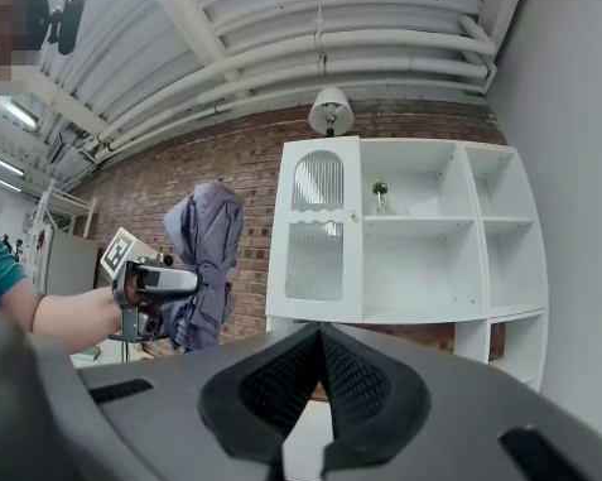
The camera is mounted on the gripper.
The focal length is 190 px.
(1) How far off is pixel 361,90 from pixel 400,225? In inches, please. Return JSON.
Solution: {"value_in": 41.6}
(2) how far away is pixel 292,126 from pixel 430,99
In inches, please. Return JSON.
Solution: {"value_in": 38.6}
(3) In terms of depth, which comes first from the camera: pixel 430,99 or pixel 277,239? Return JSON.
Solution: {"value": "pixel 277,239"}
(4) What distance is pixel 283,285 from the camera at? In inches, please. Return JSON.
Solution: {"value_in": 23.5}
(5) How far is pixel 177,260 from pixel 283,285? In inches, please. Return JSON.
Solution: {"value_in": 37.4}
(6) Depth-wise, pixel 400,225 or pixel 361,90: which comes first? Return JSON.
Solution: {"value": "pixel 400,225"}
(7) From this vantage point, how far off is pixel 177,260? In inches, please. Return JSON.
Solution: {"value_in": 46.0}
